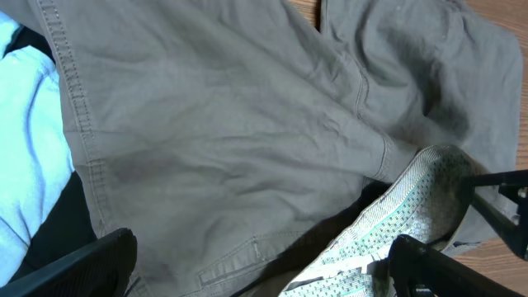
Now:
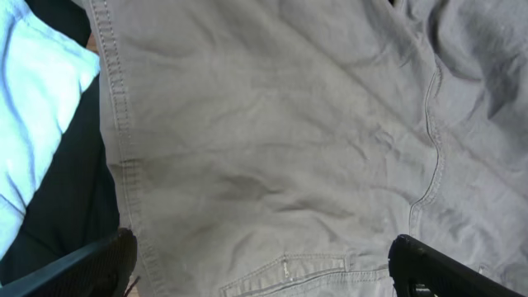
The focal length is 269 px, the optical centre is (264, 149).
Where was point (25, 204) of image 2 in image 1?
[30, 236]
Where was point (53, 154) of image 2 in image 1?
[61, 190]
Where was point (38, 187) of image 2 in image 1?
[44, 220]
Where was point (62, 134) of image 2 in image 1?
[71, 172]
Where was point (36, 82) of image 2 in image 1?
[54, 128]
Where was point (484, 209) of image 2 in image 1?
hidden
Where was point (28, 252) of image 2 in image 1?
hidden
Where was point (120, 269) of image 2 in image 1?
on the gripper
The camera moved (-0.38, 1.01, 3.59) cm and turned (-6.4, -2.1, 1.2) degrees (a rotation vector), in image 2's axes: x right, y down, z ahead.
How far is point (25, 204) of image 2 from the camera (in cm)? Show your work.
Match in image 1: (30, 236)
Lens distortion: small
Corrected for the turn = (30, 236) rotated by (6.4, 2.1, -1.2) degrees = (55, 206)
Parallax in x = 55 - 25 = 30 px
Pixels from centre = 55 - 264 = -209 px
Depth = (focal length * move right - pixels from centre * move ahead) / parallax = (269 * (-0.38) - (-209) * 3.59) / 30 = (-102.22 - (-750.31)) / 30 = 648.09 / 30 = 21.6 cm
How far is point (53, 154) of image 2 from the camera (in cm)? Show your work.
Match in image 1: (61, 190)
Lens distortion: small
Corrected for the turn = (61, 190) rotated by (6.4, 2.1, -1.2) degrees = (79, 163)
Parallax in x = 79 - 53 = 26 px
Pixels from centre = 79 - 264 = -185 px
Depth = (focal length * move right - pixels from centre * move ahead) / parallax = (269 * (-0.38) - (-185) * 3.59) / 26 = (-102.22 - (-664.15)) / 26 = 561.93 / 26 = 21.6 cm
